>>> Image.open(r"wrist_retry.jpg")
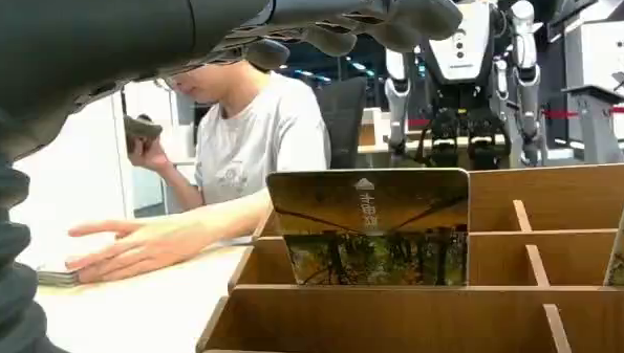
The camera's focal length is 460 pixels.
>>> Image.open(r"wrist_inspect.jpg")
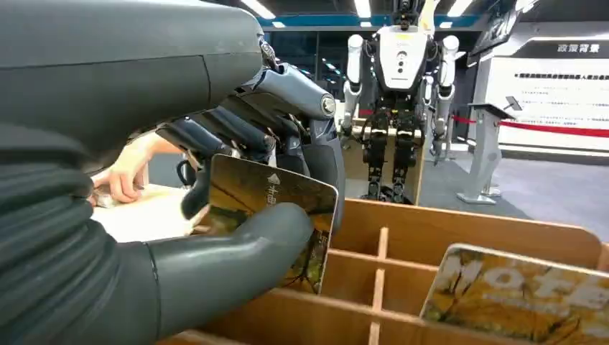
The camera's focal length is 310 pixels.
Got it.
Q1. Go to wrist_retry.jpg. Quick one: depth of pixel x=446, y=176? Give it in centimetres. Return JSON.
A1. {"answer_cm": 10.2}

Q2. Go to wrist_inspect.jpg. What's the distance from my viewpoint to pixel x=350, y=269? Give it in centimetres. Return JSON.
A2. {"answer_cm": 12.8}

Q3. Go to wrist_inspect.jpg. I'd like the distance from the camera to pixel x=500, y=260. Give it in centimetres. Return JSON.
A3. {"answer_cm": 7.5}

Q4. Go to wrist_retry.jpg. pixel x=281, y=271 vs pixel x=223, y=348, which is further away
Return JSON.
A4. {"answer": "pixel x=281, y=271"}

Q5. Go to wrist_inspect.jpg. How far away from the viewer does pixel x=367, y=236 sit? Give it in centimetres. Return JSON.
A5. {"answer_cm": 14.9}

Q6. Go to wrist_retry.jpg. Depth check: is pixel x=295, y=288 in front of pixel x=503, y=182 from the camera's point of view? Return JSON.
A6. {"answer": true}

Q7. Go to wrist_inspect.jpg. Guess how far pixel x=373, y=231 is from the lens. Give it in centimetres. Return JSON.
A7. {"answer_cm": 14.8}

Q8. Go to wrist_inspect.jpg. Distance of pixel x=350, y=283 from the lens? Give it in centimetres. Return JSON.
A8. {"answer_cm": 12.9}

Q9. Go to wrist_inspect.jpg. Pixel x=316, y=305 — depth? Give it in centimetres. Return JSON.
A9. {"answer_cm": 11.0}

